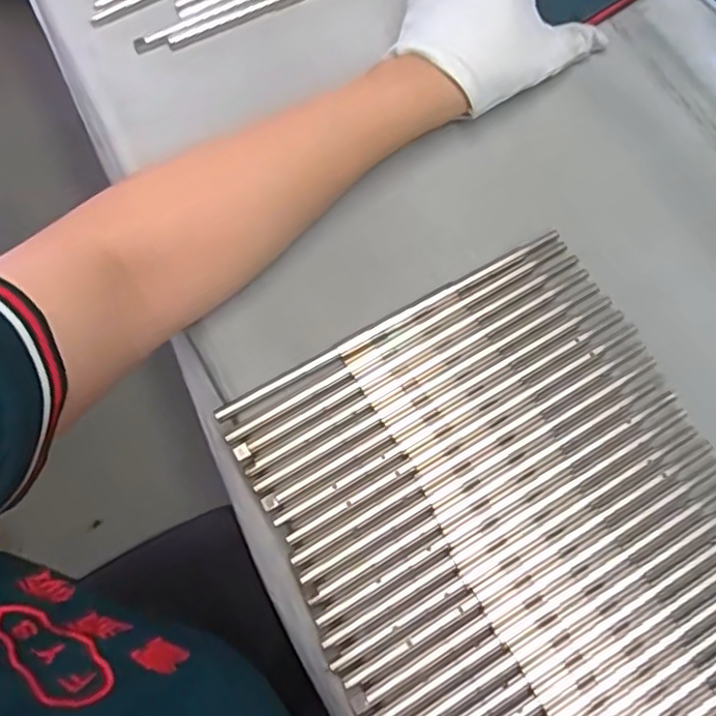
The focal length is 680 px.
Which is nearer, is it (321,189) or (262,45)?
(321,189)

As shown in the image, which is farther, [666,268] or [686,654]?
[666,268]

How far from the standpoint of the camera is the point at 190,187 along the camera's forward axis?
13.51 inches

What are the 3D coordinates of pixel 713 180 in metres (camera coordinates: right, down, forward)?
(0.213, -0.106, 0.397)

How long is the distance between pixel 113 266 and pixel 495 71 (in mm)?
237

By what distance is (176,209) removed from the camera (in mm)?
341

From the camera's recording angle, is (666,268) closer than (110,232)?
No

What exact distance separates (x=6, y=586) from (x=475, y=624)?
20.1 centimetres

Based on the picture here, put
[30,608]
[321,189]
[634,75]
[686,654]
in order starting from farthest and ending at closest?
[634,75]
[321,189]
[686,654]
[30,608]

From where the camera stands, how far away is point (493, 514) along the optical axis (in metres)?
0.34

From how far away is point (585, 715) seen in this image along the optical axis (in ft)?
1.03

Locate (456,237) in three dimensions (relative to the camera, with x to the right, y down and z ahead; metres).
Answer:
(0.057, -0.070, 0.388)

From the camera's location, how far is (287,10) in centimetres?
45.0

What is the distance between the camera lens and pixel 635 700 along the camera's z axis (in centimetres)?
31.4

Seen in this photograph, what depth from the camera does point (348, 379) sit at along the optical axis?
14.53 inches

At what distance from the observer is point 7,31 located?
1.31 metres

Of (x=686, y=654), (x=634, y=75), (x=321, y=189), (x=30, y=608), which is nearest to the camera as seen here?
(x=30, y=608)

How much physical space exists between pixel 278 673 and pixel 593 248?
0.29 metres

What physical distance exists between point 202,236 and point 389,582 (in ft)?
0.64

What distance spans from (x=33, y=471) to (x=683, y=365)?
333 mm

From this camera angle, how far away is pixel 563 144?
40.7cm

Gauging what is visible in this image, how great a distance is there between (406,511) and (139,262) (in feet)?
0.59

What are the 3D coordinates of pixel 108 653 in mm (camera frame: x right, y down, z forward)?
(-90, 106, 257)
